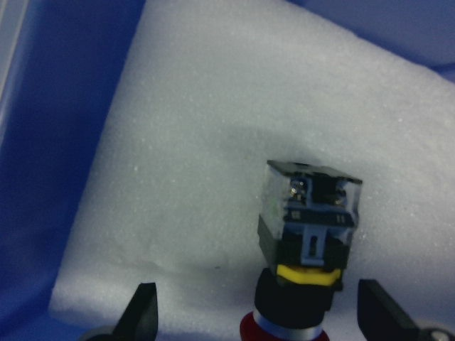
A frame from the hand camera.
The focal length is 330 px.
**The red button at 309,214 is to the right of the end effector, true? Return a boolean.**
true

